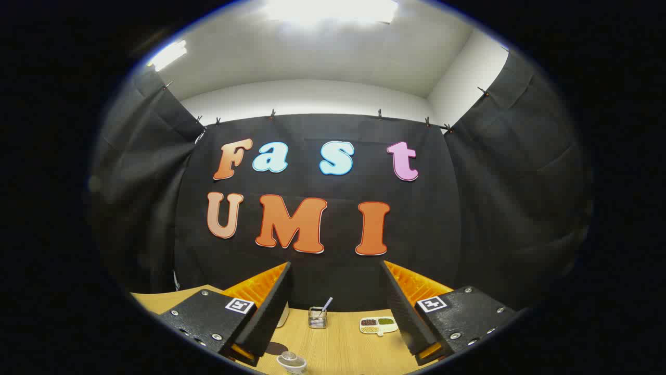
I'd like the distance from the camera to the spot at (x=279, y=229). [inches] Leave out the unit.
30.1
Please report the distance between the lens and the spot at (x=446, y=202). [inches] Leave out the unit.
31.5
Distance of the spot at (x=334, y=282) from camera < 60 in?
yes
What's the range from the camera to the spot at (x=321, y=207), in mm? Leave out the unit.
797
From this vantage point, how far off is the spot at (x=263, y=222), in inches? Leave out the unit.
30.8
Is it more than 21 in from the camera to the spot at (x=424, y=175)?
yes
